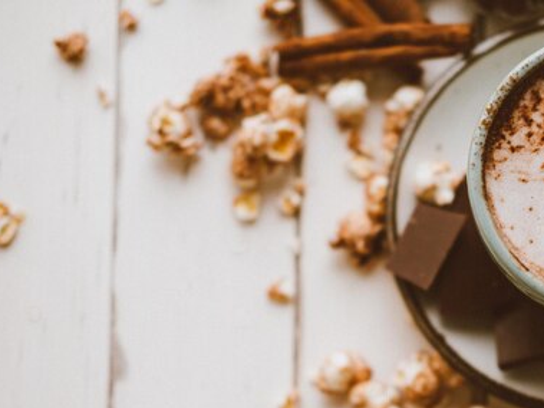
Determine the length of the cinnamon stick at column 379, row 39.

7.8 centimeters

